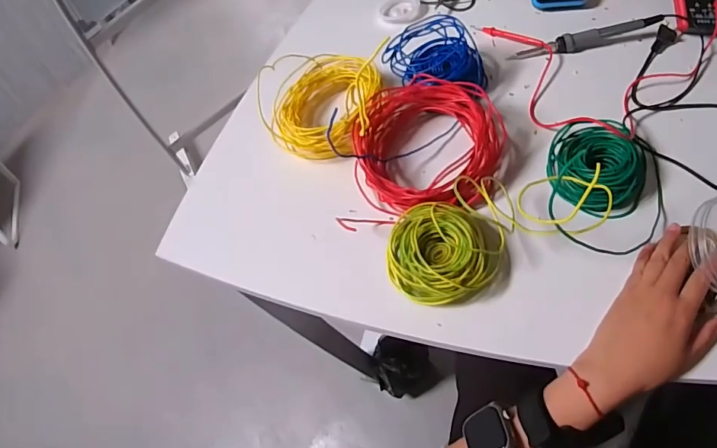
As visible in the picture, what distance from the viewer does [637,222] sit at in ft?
1.193

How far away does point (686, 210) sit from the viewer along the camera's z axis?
1.142ft

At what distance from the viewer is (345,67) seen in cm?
53.2

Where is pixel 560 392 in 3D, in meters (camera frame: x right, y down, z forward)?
(0.140, 0.128, 0.304)

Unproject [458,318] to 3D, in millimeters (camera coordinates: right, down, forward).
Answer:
(83, 82, 387)

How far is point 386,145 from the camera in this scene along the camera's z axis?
1.611 ft

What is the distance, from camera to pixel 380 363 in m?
0.934

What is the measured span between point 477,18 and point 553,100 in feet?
0.597

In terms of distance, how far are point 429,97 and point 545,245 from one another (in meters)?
0.197

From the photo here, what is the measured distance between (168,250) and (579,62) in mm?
527

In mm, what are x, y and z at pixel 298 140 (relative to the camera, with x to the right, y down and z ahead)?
(-69, -91, 516)

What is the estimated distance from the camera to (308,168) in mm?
517

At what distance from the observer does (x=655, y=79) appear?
430mm

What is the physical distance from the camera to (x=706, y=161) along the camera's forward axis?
14.25 inches

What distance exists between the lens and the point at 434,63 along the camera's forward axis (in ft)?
1.600
